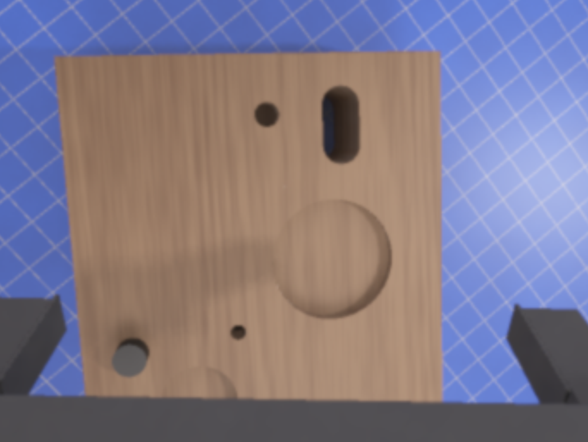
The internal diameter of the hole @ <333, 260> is 1.6 in.
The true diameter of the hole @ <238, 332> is 0.2 in.
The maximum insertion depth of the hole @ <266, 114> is 0.4 in.
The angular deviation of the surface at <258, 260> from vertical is 90 degrees.
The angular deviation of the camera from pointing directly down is 12 degrees.
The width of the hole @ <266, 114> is 0.3 in.
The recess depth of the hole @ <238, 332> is 0.3 in.
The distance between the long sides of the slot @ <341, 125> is 0.5 in.
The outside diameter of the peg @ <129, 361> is 0.4 in.
